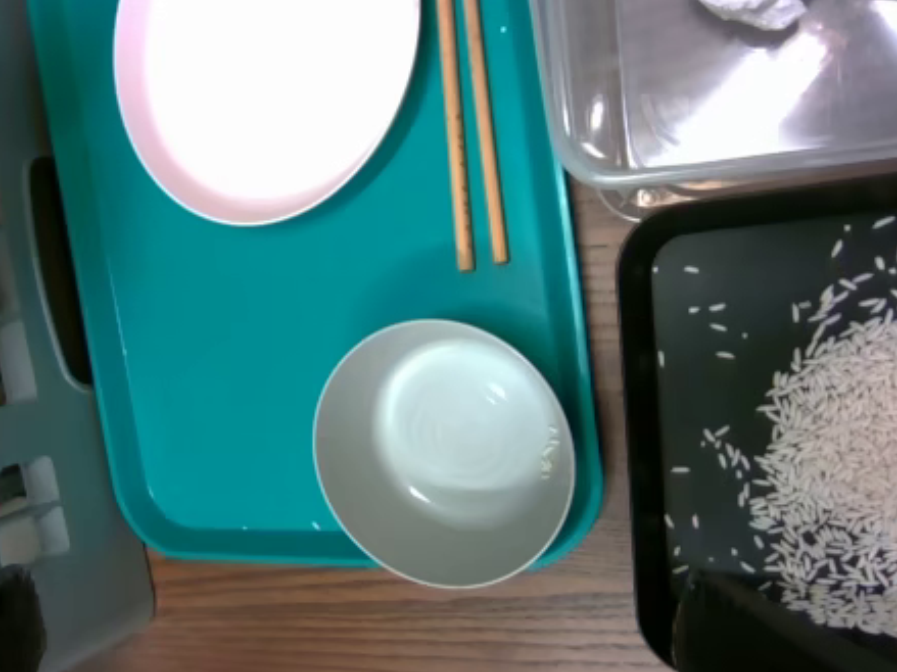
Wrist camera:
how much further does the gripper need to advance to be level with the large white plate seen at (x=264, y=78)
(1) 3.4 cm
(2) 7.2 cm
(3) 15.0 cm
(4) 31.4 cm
(4) 31.4 cm
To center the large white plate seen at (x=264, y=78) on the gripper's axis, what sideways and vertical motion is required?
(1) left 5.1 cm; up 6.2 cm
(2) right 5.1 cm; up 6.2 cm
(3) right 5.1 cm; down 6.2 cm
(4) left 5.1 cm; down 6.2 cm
(1) left 5.1 cm; up 6.2 cm
